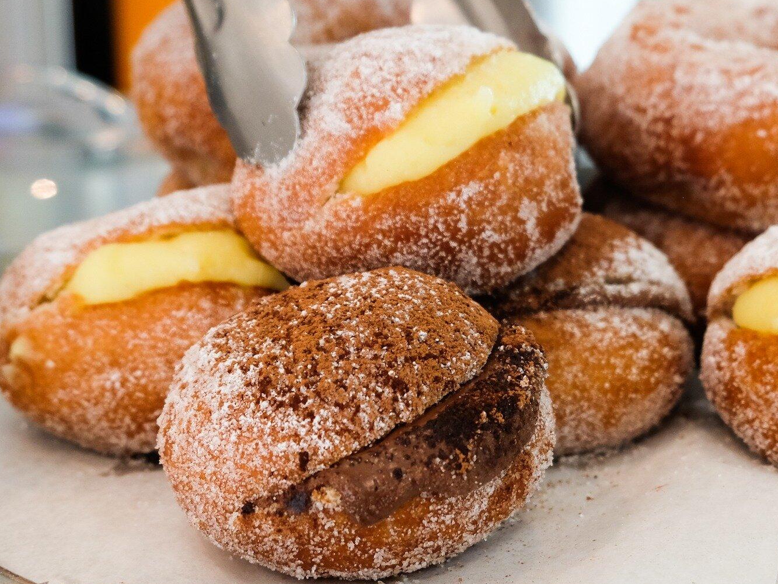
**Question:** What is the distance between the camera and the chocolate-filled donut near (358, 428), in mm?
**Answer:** 332

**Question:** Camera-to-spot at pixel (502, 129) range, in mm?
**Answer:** 380

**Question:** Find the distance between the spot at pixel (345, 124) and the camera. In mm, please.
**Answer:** 372

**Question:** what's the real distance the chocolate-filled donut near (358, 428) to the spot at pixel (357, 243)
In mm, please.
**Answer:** 53

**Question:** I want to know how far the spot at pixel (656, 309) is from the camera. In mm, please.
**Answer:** 409

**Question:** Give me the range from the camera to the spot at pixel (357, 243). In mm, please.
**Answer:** 372

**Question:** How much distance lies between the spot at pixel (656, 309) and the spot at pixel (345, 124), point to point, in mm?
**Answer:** 92

